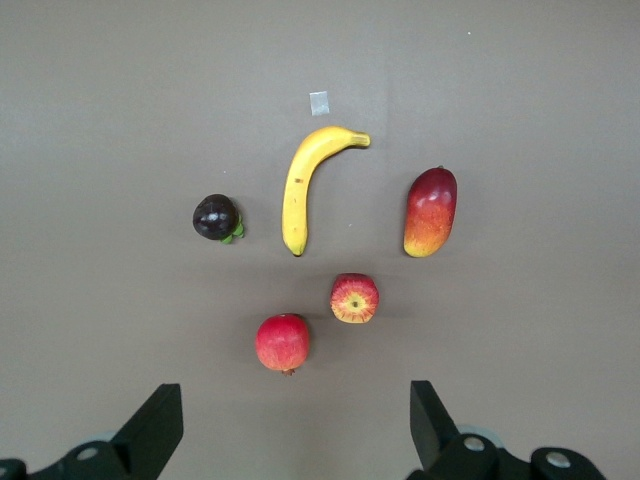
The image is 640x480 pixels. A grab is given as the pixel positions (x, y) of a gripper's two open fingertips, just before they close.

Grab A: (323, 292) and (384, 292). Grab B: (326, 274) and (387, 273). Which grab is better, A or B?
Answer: A

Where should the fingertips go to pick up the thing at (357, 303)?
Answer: [[323, 298], [385, 292]]

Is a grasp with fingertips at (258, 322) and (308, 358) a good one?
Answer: Yes

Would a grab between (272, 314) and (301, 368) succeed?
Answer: Yes

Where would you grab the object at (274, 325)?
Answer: [[253, 331], [313, 351]]

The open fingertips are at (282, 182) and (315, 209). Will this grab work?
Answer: Yes

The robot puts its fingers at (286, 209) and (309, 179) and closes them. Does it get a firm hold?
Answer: No

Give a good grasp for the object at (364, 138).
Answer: [[282, 167], [318, 189]]

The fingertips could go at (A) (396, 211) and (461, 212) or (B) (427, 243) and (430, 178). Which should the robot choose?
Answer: A

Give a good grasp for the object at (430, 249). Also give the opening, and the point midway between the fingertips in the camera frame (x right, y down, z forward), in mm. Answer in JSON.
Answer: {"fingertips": [[399, 210], [458, 213]], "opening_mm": 78, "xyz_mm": [141, -43, 517]}

